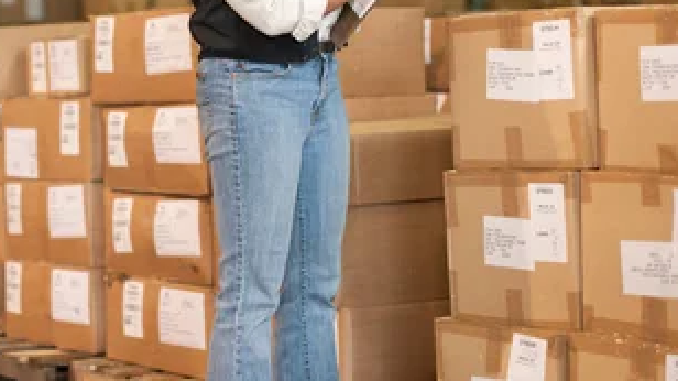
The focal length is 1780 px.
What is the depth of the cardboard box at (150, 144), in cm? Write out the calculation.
Opposite edges: (103, 150), (205, 150)
Physical span ≈ 32.5 cm
Span in the image = 205 - 103 = 102 px
Depth = focal length · physical span / span in the image = 1780 · 32.5 / 102 = 567.2 cm
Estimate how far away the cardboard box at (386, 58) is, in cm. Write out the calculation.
Opposite edges: (379, 6), (379, 97)
Physical span ≈ 27.7 cm
Span in the image = 97 - 6 = 91 px
Depth = focal length · physical span / span in the image = 1780 · 27.7 / 91 = 541.8 cm
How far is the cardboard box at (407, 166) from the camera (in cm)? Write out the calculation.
Opposite edges: (350, 160), (453, 160)
Physical span ≈ 28.1 cm
Span in the image = 453 - 350 = 103 px
Depth = focal length · physical span / span in the image = 1780 · 28.1 / 103 = 485.6 cm
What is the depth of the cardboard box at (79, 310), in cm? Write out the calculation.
Opposite edges: (76, 268), (76, 352)
Physical span ≈ 29.4 cm
Span in the image = 352 - 268 = 84 px
Depth = focal length · physical span / span in the image = 1780 · 29.4 / 84 = 623.0 cm
